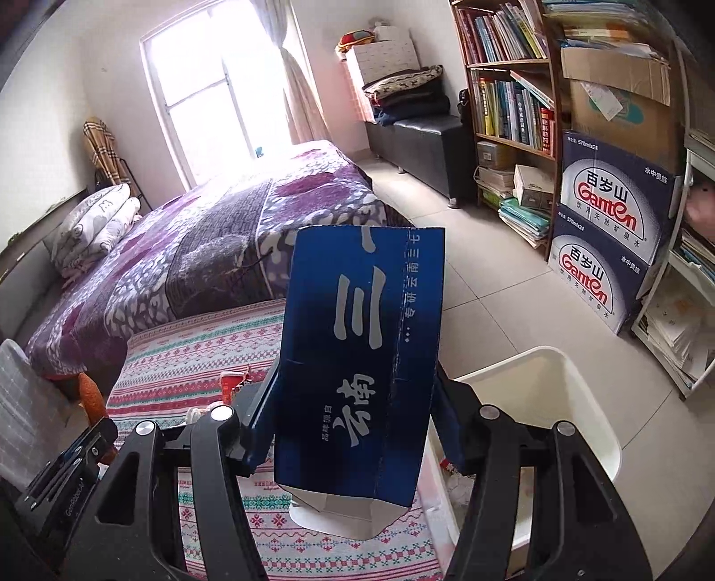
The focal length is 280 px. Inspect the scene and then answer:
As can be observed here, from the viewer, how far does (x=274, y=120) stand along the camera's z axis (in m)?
2.043

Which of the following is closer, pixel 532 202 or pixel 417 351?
pixel 417 351

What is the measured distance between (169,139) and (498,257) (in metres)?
2.761

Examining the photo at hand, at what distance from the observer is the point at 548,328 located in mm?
608

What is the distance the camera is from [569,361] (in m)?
0.276

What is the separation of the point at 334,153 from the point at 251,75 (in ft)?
5.453

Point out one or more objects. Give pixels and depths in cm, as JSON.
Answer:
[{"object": "bookshelf", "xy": [505, 90], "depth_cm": 68.3}, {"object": "dark blue carton", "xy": [362, 357], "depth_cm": 8.9}, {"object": "white bin", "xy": [558, 380], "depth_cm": 29.3}]

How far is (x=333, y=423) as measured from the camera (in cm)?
8.6

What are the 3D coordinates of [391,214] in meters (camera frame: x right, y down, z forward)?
(0.073, -0.167, 0.577)

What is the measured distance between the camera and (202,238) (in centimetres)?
63.1

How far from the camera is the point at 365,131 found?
2.165 m

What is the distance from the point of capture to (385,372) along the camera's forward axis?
0.287ft

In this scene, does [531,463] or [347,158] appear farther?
[347,158]

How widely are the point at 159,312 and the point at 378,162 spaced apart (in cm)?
201.7

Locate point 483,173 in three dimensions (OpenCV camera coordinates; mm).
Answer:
(530, -499, 998)

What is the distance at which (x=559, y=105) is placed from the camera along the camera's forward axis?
1.528 feet

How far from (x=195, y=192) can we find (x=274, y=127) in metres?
1.133

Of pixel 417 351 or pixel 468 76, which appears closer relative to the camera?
pixel 417 351
